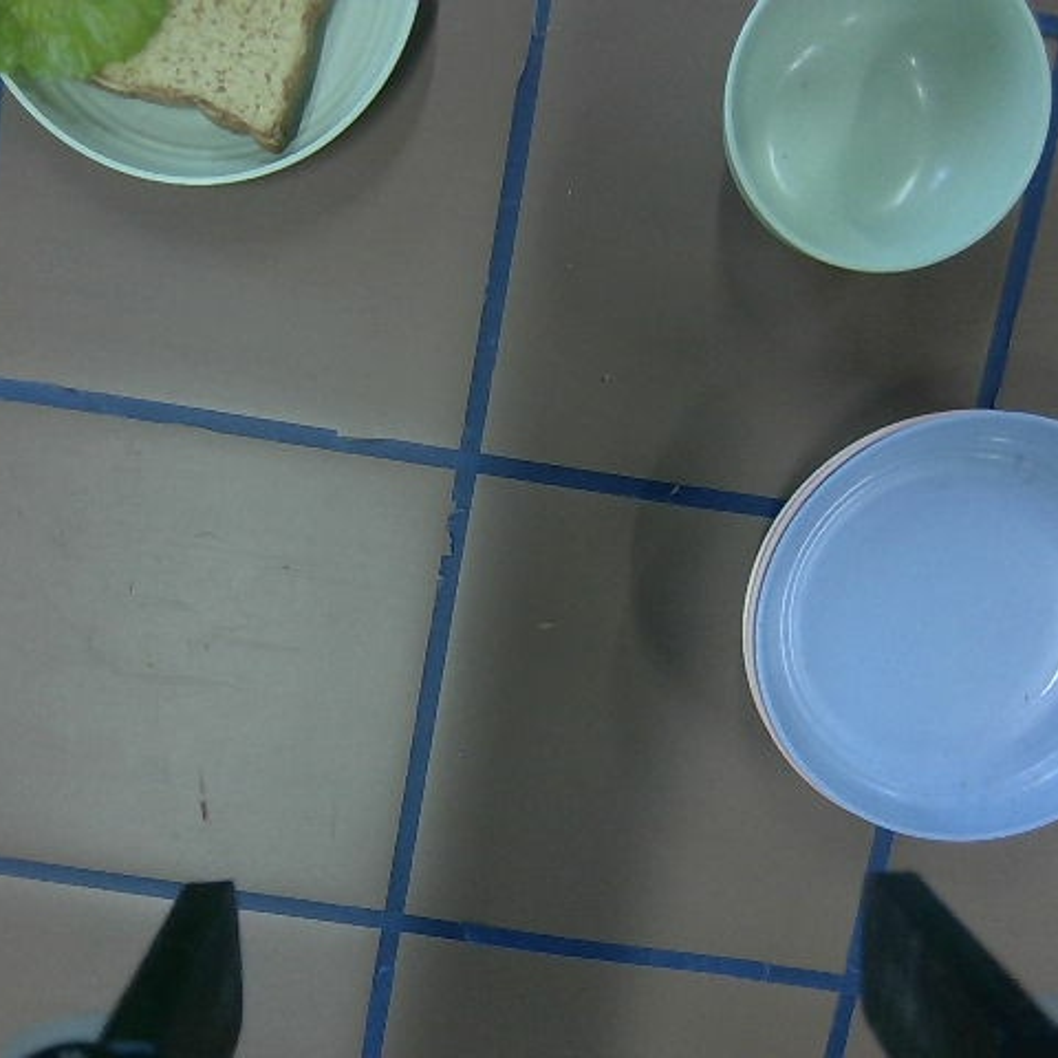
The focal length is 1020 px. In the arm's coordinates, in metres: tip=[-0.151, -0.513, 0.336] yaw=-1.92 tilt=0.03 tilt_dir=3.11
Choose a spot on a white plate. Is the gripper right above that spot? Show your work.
White plate: pixel (173, 144)
Going straight down, the gripper lands at: (484, 558)
Offset right in the image ~ -0.140 m
Offset up in the image ~ 0.194 m
Image right, in the arm's axes = (cos(yaw), sin(yaw)) = (cos(-1.92), sin(-1.92)) = (-0.342, -0.940)
Image up, in the arm's axes = (-sin(yaw), cos(yaw)) = (0.940, -0.342)
Move = offset right * image right + offset up * image up = -0.140 * (-0.342, -0.940) + 0.194 * (0.940, -0.342) = (0.230, 0.065) m
Goal = tip + move = (-0.151, -0.513) + (0.230, 0.065) = (0.079, -0.448) m
Distance to move = sqrt(0.230**2 + 0.065**2) = 0.239 m
Lined up (within 0.02 m)? 0.239 >= 0.02, so no
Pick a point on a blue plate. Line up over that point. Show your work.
Blue plate: pixel (955, 618)
Going straight down, the gripper lands at: (484, 558)
Offset right in the image ~ 0.231 m
Offset up in the image ~ -0.033 m
Image right, in the arm's axes = (cos(yaw), sin(yaw)) = (cos(-1.92), sin(-1.92)) = (-0.342, -0.940)
Image up, in the arm's axes = (-sin(yaw), cos(yaw)) = (0.940, -0.342)
Move = offset right * image right + offset up * image up = 0.231 * (-0.342, -0.940) + (-0.033) * (0.940, -0.342) = (-0.110, -0.206) m
Goal = tip + move = (-0.151, -0.513) + (-0.110, -0.206) = (-0.261, -0.719) m
Distance to move = sqrt((-0.110)**2 + (-0.206)**2) = 0.234 m
Lined up before the move (within 0.02 m)? 0.234 >= 0.02, so no
